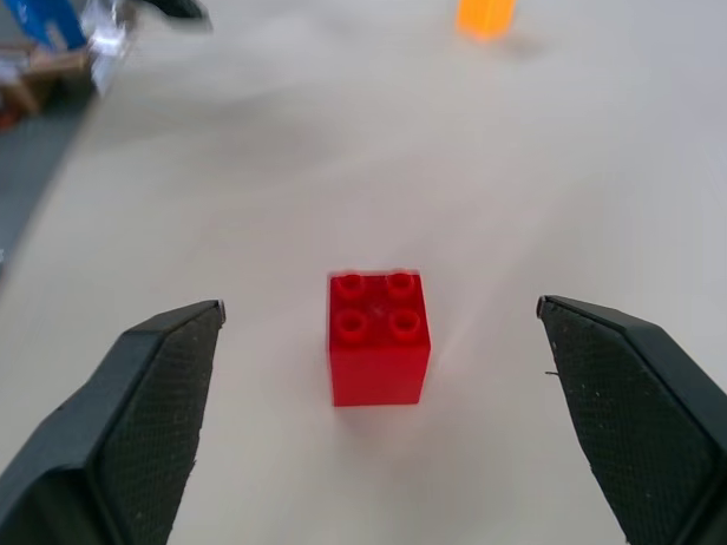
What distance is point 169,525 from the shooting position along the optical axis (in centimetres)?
7.1

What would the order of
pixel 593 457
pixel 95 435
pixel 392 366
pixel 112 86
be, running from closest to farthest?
pixel 95 435 → pixel 593 457 → pixel 392 366 → pixel 112 86

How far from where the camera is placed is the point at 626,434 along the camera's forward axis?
0.238 feet

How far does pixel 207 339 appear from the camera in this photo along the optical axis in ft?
0.308

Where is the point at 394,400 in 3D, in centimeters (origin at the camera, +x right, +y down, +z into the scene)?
(1.1, 4.7, 16.9)

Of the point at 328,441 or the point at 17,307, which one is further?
the point at 17,307

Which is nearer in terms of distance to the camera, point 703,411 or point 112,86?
point 703,411

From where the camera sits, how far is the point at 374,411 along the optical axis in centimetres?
17.1

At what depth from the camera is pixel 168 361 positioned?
73mm

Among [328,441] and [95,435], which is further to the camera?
[328,441]

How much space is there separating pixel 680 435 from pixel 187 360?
0.250 ft

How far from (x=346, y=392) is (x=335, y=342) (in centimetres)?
2.7

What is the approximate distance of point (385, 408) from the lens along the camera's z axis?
0.171 meters

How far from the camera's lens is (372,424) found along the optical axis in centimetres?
16.8

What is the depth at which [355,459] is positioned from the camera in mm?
159

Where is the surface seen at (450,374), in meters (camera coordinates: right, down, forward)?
(0.033, 0.039, 0.177)

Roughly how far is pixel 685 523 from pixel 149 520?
7.3cm

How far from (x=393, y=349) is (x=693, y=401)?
90 mm

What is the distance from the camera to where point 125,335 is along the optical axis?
0.249 feet

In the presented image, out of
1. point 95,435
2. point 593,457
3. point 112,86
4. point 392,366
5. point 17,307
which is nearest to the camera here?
point 95,435

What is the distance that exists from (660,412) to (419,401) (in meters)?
0.113

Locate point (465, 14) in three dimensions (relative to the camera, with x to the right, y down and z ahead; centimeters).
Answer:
(8.2, -20.7, 37.2)

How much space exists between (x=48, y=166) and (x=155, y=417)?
26.3 cm
